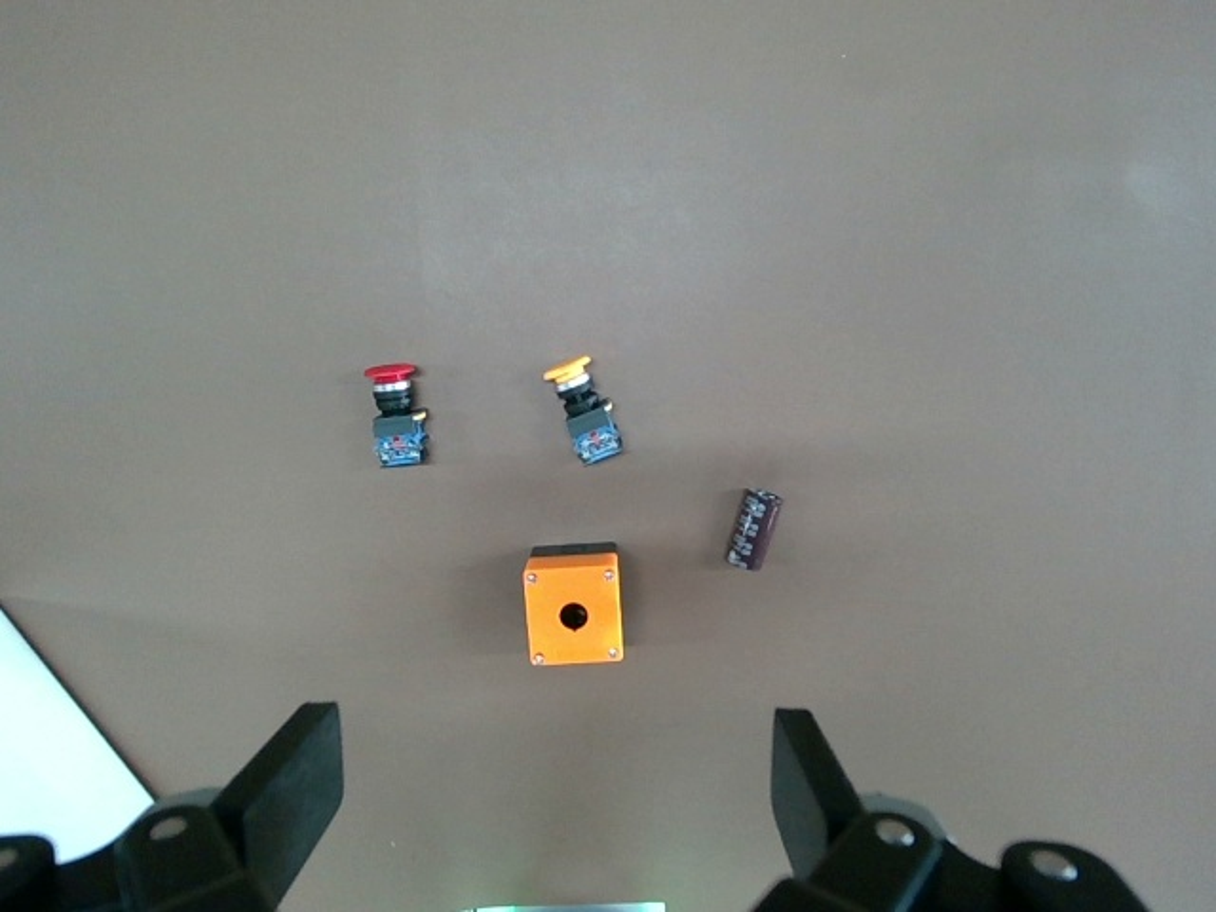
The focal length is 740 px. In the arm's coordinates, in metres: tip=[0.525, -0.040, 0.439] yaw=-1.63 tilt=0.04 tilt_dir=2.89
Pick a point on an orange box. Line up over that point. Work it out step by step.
Orange box: at (572, 580)
Where the gripper would land: (597, 454)
Offset right in the image ≈ -0.020 m
Offset up in the image ≈ -0.091 m
Image right, in the arm's axes = (cos(yaw), sin(yaw)) = (cos(-1.63), sin(-1.63)) = (-0.059, -0.998)
Image up, in the arm's axes = (-sin(yaw), cos(yaw)) = (0.998, -0.059)
Move = offset right · image right + offset up · image up = -0.020 · (-0.059, -0.998) + (-0.091) · (0.998, -0.059) = (-0.090, 0.025) m
New position = tip + move = (0.525, -0.040) + (-0.090, 0.025) = (0.435, -0.015) m
Distance to move = √((-0.090)² + 0.025²) = 0.093 m
Lined up already (within 0.02 m)? 0.093 ≥ 0.02, so no
